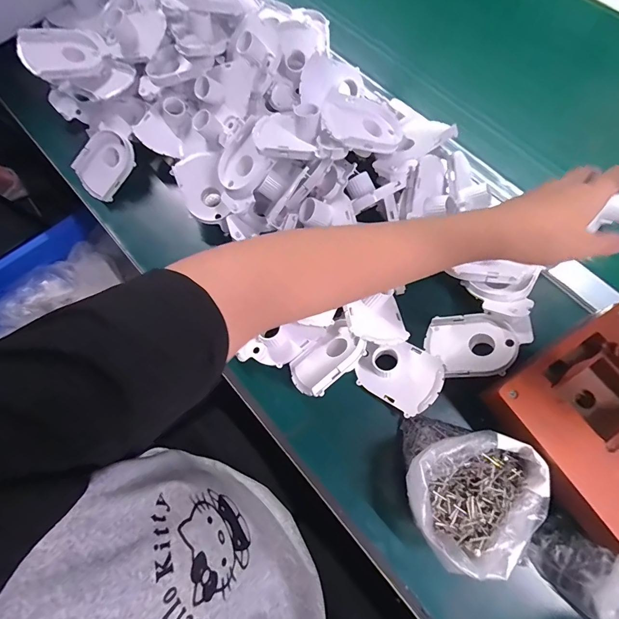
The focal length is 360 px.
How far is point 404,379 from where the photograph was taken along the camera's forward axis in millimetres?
371

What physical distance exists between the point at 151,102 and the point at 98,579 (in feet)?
1.625

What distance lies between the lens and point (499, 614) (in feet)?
1.069

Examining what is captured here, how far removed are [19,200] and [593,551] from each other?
1417 mm

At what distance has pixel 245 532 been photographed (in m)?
0.271

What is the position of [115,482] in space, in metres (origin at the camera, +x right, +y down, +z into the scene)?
(-0.100, 0.090, 0.186)

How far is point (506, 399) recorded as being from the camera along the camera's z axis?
0.309 meters

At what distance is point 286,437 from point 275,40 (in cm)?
45.1

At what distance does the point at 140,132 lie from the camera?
0.457 m

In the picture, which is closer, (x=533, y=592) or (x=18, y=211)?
(x=533, y=592)

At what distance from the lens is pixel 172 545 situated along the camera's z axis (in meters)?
0.203

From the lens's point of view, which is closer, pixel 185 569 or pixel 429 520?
pixel 185 569

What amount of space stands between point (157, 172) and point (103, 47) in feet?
0.500

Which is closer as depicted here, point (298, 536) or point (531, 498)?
point (531, 498)

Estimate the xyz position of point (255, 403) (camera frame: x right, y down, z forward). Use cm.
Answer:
(-5.7, 9.8, 37.6)

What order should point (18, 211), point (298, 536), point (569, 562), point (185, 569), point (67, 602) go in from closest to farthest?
point (67, 602), point (185, 569), point (569, 562), point (298, 536), point (18, 211)

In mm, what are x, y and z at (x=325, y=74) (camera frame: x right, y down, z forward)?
(19, -280, 429)

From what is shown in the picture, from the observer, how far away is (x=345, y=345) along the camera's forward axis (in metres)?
0.372

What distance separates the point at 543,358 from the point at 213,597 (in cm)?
31.4

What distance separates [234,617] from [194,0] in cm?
61.7

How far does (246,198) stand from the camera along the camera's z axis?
1.271ft

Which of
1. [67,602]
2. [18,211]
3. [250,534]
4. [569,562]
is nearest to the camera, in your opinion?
[67,602]

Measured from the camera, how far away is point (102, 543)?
6.95 inches
